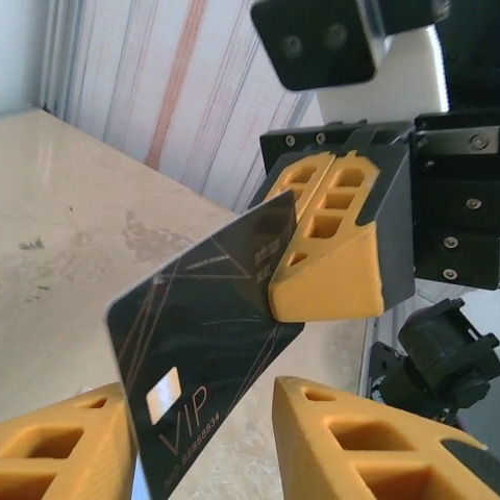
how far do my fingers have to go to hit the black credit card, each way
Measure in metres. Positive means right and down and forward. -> +0.000, -0.009, +0.011
